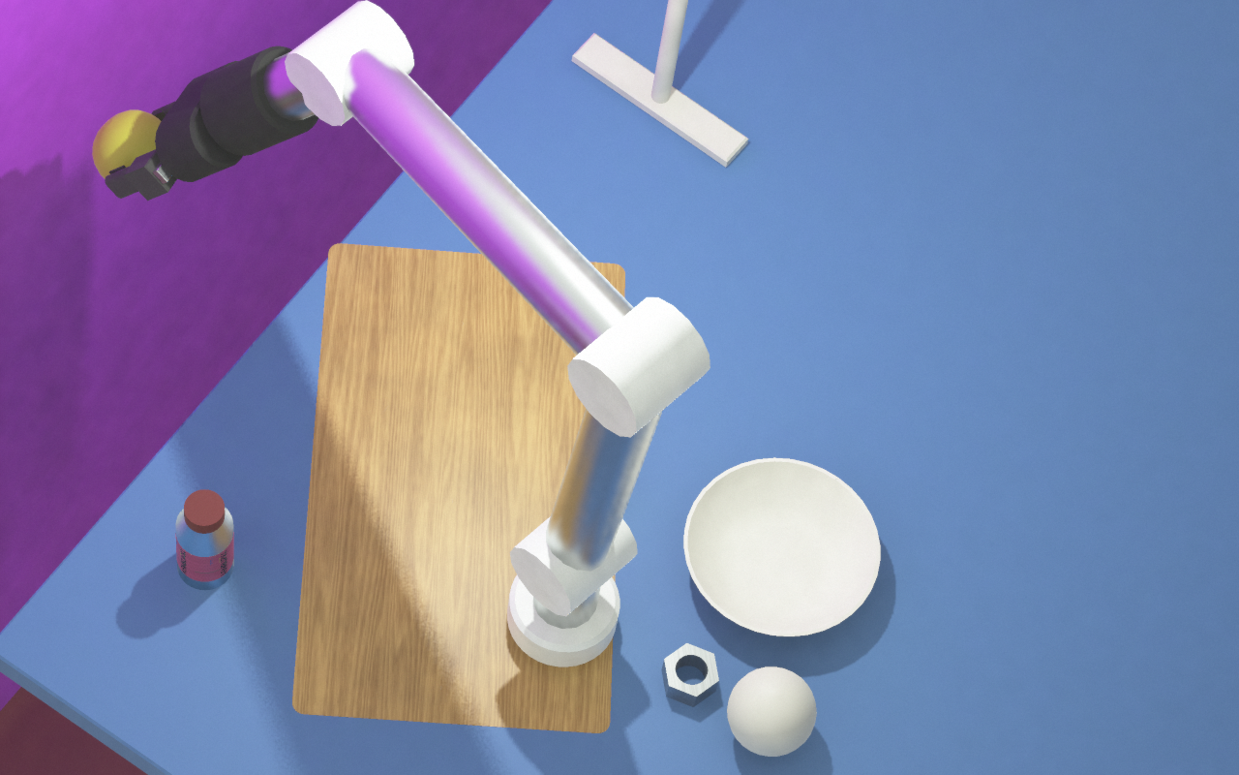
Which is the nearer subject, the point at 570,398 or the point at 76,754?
the point at 570,398

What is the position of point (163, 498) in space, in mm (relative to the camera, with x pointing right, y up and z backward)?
(-350, -85, -2753)

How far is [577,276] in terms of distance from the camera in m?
2.386

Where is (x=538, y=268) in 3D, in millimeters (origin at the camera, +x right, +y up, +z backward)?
(-54, 79, -2401)

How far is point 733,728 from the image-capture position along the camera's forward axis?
8.750 ft

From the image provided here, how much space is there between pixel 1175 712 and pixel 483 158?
70.8cm

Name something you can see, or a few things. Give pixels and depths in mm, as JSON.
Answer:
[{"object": "ball", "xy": [771, 711], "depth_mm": 2645}, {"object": "nut", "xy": [695, 661], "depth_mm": 2717}]

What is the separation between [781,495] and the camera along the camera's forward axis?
2790mm

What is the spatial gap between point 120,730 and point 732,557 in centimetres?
48.6

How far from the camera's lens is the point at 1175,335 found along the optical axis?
2.907 meters

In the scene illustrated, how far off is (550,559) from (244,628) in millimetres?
264

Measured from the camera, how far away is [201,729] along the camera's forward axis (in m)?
2.665

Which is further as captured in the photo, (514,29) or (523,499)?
(514,29)

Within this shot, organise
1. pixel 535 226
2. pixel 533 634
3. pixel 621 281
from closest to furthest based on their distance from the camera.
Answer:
pixel 535 226
pixel 533 634
pixel 621 281

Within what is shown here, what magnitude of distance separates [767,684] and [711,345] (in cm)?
33.0

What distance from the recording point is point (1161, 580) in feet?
9.183

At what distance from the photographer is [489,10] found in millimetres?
3781

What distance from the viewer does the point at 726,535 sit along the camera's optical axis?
9.107 ft
